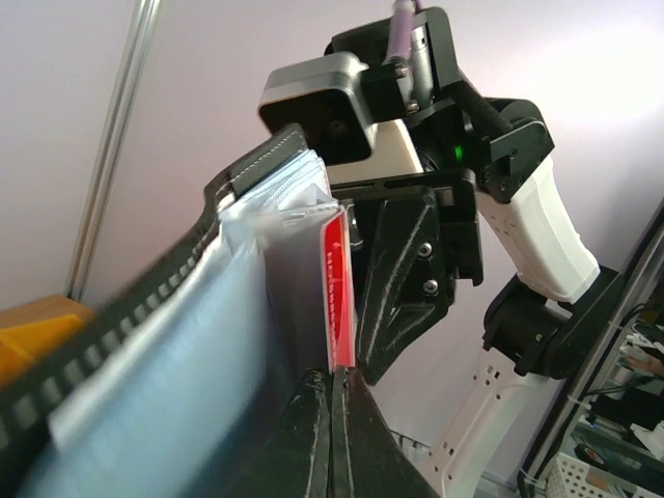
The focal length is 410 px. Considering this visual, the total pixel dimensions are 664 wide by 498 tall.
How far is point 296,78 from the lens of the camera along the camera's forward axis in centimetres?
17.0

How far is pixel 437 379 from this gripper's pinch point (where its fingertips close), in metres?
0.763

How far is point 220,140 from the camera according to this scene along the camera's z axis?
0.792 m

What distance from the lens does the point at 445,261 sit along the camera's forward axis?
0.209 metres

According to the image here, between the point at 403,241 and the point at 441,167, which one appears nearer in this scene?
the point at 403,241

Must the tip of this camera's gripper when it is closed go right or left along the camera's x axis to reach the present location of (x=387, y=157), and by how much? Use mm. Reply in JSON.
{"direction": "right", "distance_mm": 28}

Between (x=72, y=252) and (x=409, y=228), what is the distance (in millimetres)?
898

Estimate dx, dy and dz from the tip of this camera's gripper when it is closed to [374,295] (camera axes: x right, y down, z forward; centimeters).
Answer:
(1.7, -1.5, 6.0)

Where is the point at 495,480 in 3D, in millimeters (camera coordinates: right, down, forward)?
(324, 457, 783)

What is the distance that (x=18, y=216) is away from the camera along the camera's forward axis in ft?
2.285

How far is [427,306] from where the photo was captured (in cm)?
19.3

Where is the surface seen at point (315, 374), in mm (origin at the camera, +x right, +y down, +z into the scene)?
(-3, 27, 87)

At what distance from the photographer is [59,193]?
76.3cm

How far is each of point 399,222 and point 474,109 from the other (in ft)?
0.435

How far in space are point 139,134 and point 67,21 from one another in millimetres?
223

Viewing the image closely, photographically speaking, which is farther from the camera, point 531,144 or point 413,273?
point 531,144

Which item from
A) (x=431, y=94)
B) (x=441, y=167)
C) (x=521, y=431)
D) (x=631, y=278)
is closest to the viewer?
(x=431, y=94)

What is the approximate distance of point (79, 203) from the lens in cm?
81.9

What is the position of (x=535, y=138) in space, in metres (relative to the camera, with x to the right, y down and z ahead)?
(0.141, -0.073, 0.275)

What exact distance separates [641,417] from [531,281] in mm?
1155

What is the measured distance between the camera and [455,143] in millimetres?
280

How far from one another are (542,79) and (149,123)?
732 millimetres

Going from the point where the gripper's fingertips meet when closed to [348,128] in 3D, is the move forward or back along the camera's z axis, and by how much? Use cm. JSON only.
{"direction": "forward", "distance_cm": 7.8}

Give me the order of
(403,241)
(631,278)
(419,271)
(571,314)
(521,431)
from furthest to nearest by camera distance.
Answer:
1. (521,431)
2. (631,278)
3. (571,314)
4. (419,271)
5. (403,241)

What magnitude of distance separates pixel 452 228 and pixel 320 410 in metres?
0.153

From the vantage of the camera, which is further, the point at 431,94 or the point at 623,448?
the point at 623,448

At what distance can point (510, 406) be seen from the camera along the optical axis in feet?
1.425
